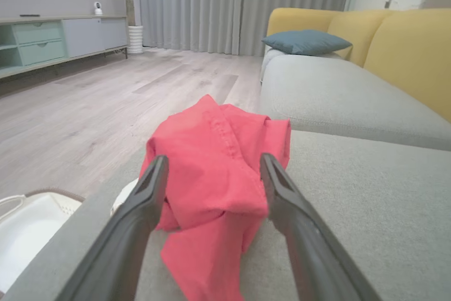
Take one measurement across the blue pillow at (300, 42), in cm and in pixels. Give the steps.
Real span ~ 60.8 cm
Edges: (264, 42), (349, 42)
Span in the image = 349 - 264 = 85 px
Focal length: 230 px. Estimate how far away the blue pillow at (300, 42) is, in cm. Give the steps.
Depth = focal length * real span / span in the image = 230 * 60.8 / 85 = 164.5 cm
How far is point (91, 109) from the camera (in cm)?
145.0
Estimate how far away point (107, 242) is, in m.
0.063
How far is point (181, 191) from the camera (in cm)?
19.1
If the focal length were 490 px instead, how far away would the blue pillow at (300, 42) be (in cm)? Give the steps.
Depth = focal length * real span / span in the image = 490 * 60.8 / 85 = 350.5 cm
